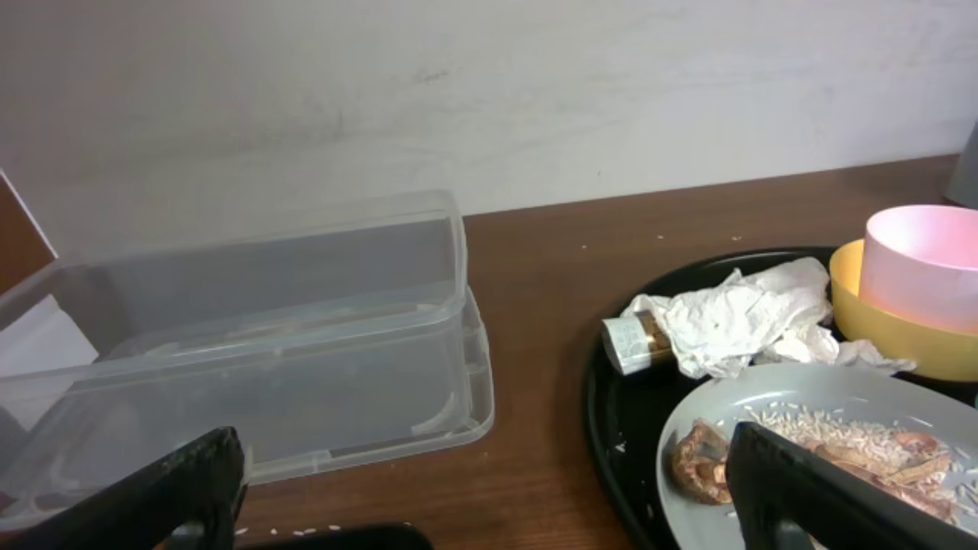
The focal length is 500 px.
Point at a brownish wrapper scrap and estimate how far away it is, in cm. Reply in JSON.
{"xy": [642, 330], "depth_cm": 33.2}
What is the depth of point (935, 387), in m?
0.30
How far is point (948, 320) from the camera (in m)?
0.28
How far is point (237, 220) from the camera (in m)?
0.62
